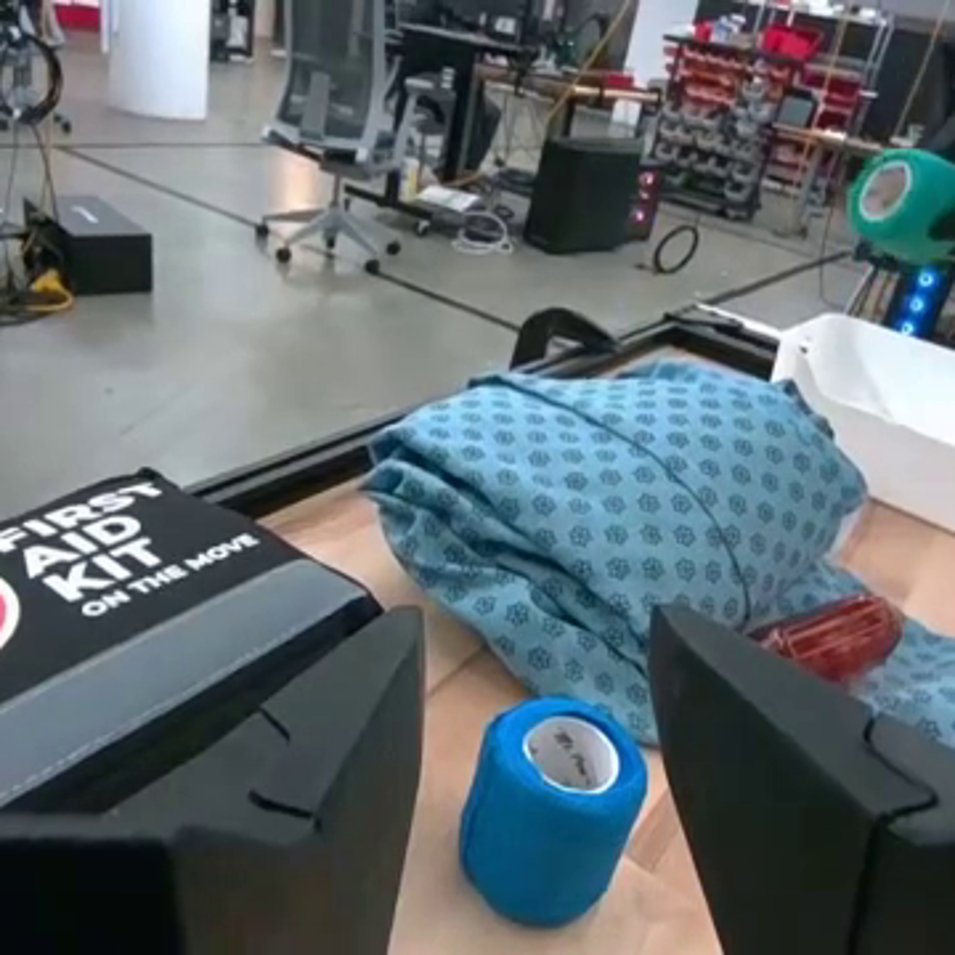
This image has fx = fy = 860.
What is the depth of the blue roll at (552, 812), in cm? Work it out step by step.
Actual span ≈ 4.7 cm
Edge pixels: (471, 791), (630, 834)
Span in the image = √((630 - 471)² + (834 - 791)²) = 165 px
Distance from the camera = focal length · actual span / span in the image = 860 · 4.7 / 165 = 24.5 cm
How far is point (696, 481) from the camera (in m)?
0.37
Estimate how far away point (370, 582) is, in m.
0.39
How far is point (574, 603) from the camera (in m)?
0.35
